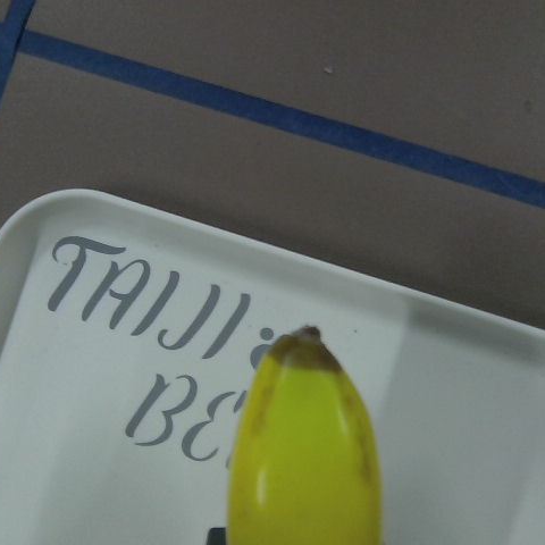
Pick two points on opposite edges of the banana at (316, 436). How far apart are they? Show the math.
Real size ≈ 3.2 cm
Endpoints: (236, 436), (372, 436)
Apparent size = 372 - 236 = 136 px
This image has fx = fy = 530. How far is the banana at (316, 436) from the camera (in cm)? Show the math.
Distance from the camera = focal length · real size / apparent size = 530 · 3.2 / 136 = 12.5 cm
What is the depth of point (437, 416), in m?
0.195
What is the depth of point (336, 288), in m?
0.196
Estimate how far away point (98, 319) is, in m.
0.201
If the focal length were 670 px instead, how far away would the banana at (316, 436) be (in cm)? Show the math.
Distance from the camera = focal length · real size / apparent size = 670 · 3.2 / 136 = 15.8 cm
